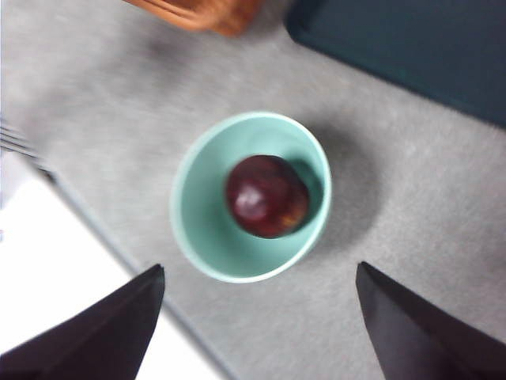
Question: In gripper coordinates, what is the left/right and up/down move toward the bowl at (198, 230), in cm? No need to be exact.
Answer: Move the gripper 5 cm to the left and 5 cm down.

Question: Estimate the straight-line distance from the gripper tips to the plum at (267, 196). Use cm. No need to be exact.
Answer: I estimate 11 cm.

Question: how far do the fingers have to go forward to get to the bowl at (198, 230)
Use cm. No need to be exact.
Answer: Close to 14 cm.

